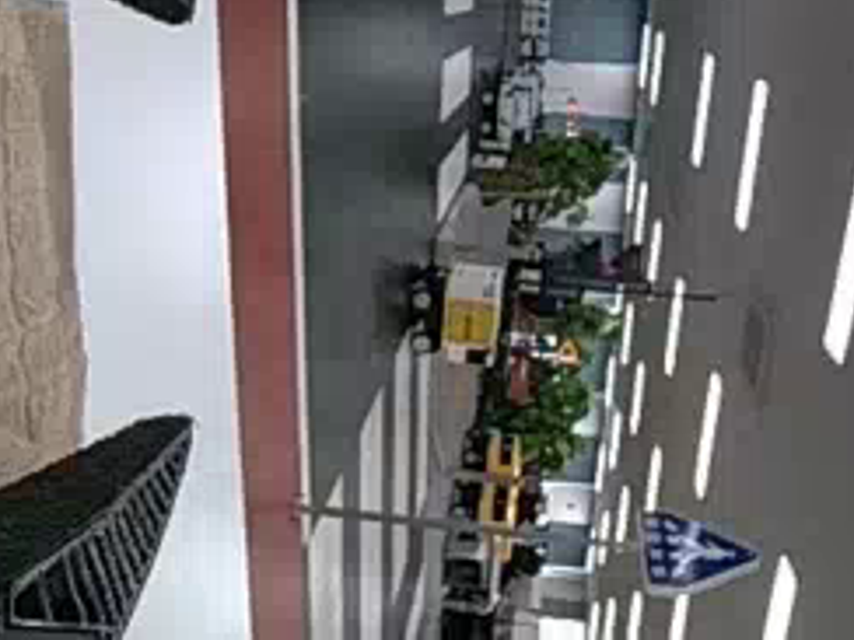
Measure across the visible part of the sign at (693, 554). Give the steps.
Physical span ~ 50.3 cm
Edge pixels: (642, 554), (757, 554)
Apparent span = 757 - 642 = 115 px
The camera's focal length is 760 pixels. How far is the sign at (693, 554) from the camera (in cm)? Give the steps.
Distance = focal length * physical span / apparent span = 760 * 50.3 / 115 = 332.4 cm
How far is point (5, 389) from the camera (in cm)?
32.2
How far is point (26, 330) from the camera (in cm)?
33.8
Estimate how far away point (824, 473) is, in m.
4.250
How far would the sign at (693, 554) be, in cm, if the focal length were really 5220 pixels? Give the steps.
Distance = focal length * physical span / apparent span = 5220 * 50.3 / 115 = 2283.2 cm
